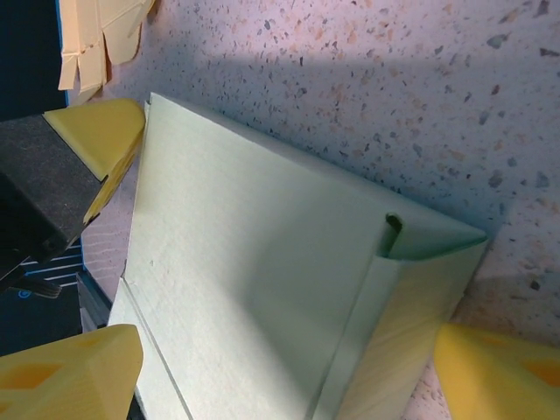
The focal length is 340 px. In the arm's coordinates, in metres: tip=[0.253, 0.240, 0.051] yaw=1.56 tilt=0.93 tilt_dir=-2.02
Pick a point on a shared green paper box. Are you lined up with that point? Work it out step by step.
Shared green paper box: pixel (262, 289)
Where the gripper would land if it went straight down: (286, 340)
Gap right in the image ≈ -0.006 m
Gap up in the image ≈ 0.014 m
Image right, in the arm's axes = (cos(yaw), sin(yaw)) = (cos(1.56), sin(1.56)) = (0.011, 1.000)
Image up, in the arm's axes = (-sin(yaw), cos(yaw)) = (-1.000, 0.011)
Move = gap right * image right + gap up * image up = -0.006 * (0.011, 1.000) + 0.014 * (-1.000, 0.011) = (-0.014, -0.006) m
Target = tip + move = (0.253, 0.240) + (-0.014, -0.006) = (0.239, 0.234) m
Length of the move = sqrt((-0.014)^2 + (-0.006)^2) = 0.015 m
Lined up (within 0.02 m)? 0.015 < 0.02, so yes
